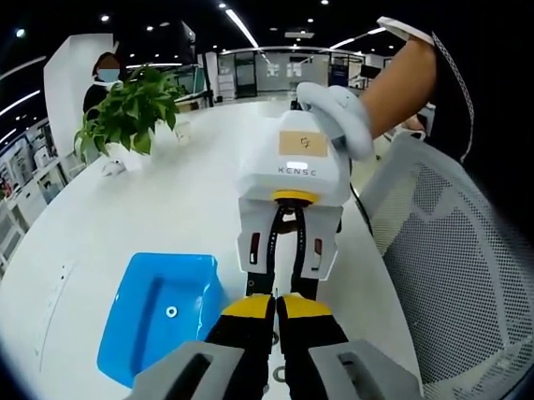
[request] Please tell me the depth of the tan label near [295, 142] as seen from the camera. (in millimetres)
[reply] Approx. 98 mm
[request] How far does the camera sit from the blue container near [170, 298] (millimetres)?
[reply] Approx. 210 mm
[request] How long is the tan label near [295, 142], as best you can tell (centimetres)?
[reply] Approx. 2.4 cm
